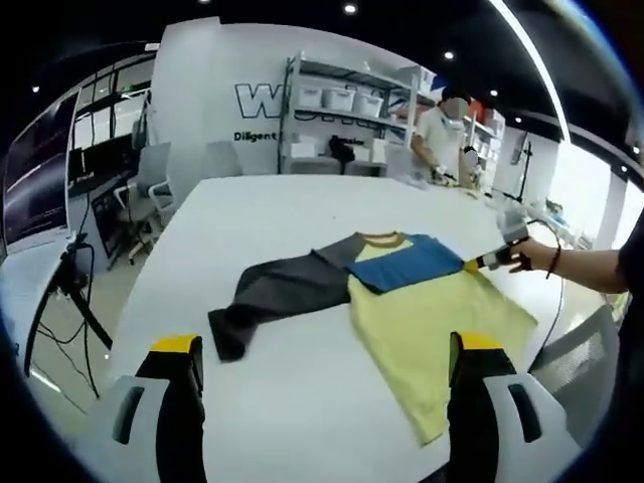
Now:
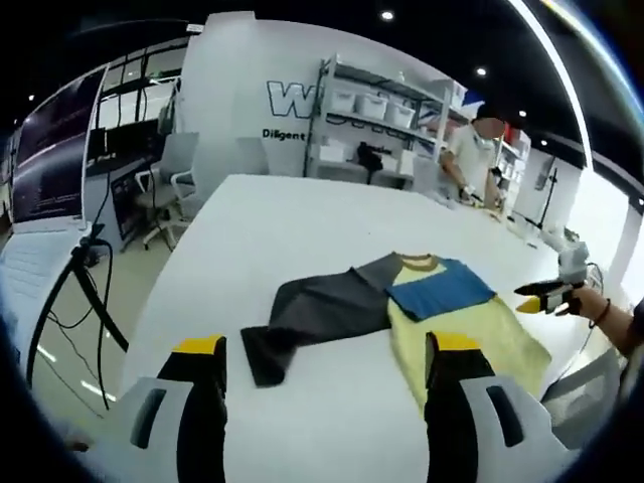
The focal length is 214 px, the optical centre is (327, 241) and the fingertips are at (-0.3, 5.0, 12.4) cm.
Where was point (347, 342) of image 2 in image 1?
[307, 317]
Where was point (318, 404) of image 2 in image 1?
[278, 375]
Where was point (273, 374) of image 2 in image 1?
[235, 350]
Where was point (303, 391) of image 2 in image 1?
[264, 365]
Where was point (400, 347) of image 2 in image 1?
[361, 319]
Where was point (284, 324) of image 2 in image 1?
[245, 303]
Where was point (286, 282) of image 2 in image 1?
[249, 267]
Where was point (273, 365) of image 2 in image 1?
[234, 341]
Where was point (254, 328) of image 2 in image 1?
[219, 309]
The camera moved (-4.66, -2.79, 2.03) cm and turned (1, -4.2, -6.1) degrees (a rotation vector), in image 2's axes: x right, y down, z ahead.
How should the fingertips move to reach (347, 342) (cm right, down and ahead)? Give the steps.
In image 1: (307, 317)
Lens distortion: too large to triangulate
Estimated depth ≈ 26.6 cm
Right of the camera ≈ 2.8 cm
Down from the camera ≈ 13.8 cm
Offset = (right, down, depth) - fingertips = (2.8, 13.8, 26.6) - (-0.3, 5.0, 12.4) = (3.1, 8.8, 14.2) cm
Between the fingers? no
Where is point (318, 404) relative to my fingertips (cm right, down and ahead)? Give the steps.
In image 1: (278, 375)
Lens distortion: too large to triangulate
Estimated depth ≈ 18.2 cm
Right of the camera ≈ -0.9 cm
Down from the camera ≈ 17.7 cm
Offset = (right, down, depth) - fingertips = (-0.9, 17.7, 18.2) - (-0.3, 5.0, 12.4) = (-0.6, 12.7, 5.8) cm
Between the fingers? no
